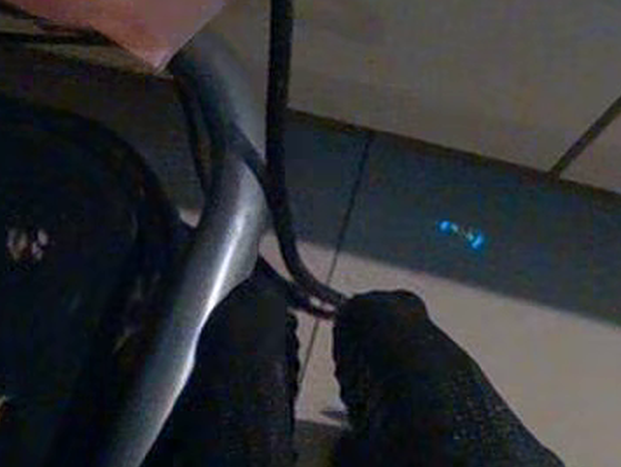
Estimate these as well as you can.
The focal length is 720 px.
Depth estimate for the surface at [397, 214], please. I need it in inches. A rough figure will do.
25 inches

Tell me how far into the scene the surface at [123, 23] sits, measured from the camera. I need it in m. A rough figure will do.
0.18 metres

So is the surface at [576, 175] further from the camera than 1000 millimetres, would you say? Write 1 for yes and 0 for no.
0

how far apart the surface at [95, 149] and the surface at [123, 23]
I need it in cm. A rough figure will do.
10 centimetres

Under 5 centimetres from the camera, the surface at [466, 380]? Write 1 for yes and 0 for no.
0

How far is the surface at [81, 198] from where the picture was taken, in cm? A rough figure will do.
26 centimetres

